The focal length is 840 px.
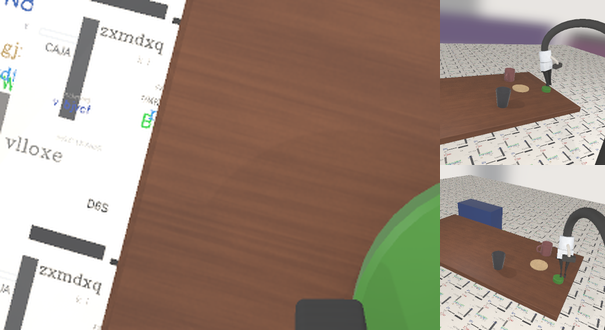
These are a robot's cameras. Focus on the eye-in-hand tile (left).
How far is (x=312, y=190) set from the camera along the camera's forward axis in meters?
0.156

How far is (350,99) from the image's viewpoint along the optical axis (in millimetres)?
154

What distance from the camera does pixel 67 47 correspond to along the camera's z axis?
0.854 meters

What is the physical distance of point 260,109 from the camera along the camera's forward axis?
0.157 metres

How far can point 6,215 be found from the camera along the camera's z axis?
0.873 m

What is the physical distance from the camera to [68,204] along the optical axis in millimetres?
860

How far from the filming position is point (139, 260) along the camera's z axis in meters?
0.163

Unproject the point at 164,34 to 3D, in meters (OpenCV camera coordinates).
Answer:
(-0.054, -0.129, 0.834)

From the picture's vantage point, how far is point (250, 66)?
0.516 ft

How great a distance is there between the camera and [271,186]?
15.8 centimetres
